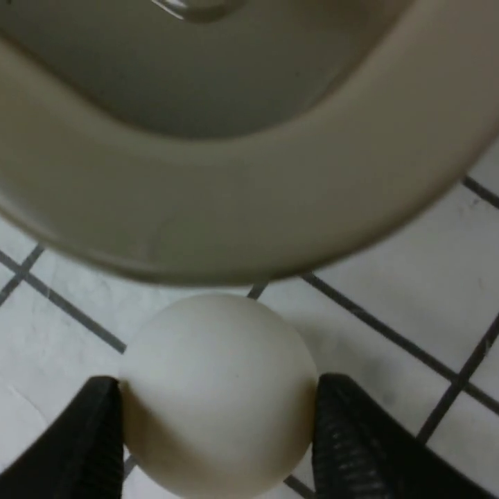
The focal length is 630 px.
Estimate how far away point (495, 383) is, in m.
0.14
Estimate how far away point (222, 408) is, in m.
0.10
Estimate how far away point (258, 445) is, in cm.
10.5
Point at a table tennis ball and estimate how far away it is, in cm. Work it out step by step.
Location: (218, 376)
Edges: (123, 396), (314, 396)
Span in the image = 314 - 123 = 191 px
Real span ~ 3.4 cm
Distance = focal length * real span / span in the image = 630 * 3.4 / 191 = 11.2 cm
